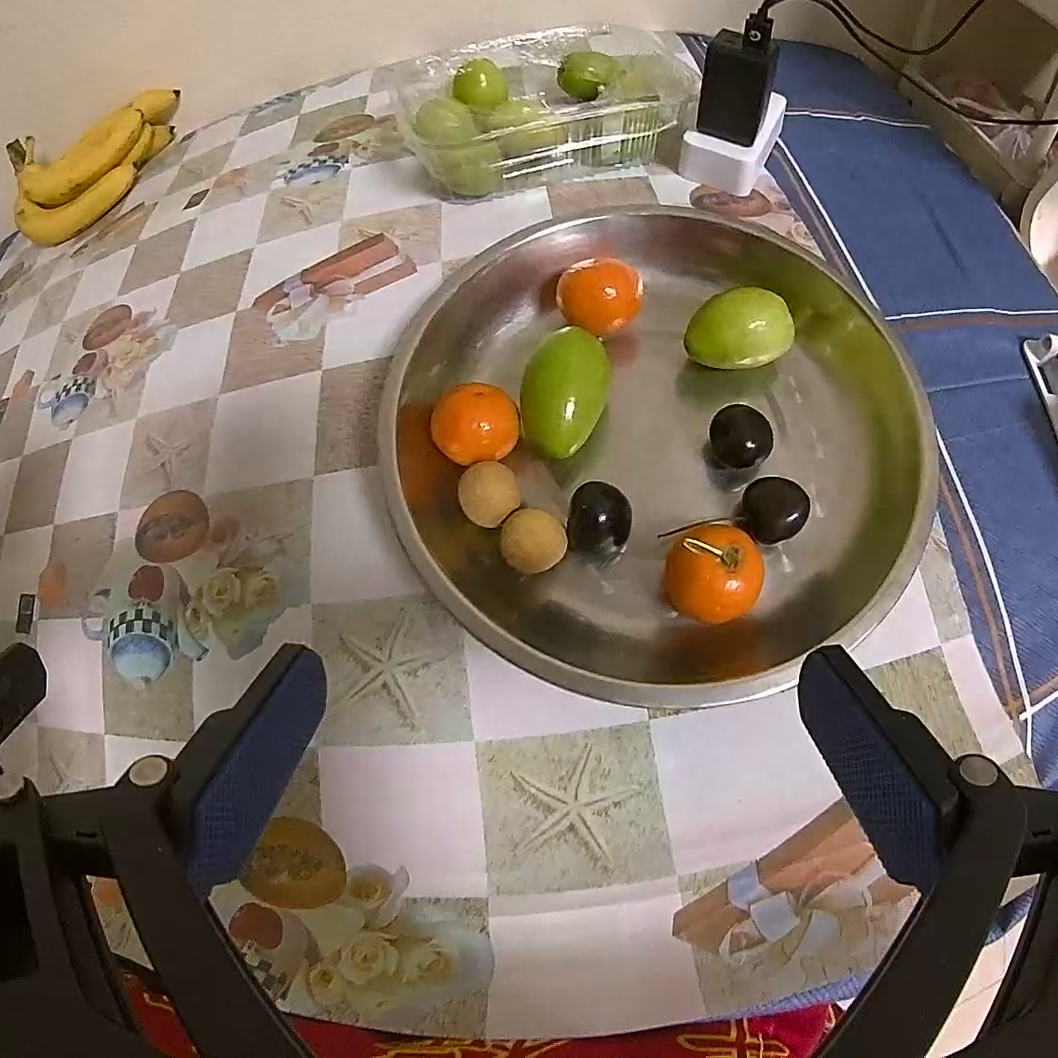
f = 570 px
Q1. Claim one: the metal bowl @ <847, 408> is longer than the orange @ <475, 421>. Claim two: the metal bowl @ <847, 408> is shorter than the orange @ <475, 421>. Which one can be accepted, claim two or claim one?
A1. claim one

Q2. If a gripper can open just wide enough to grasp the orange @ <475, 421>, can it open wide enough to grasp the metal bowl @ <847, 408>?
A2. no

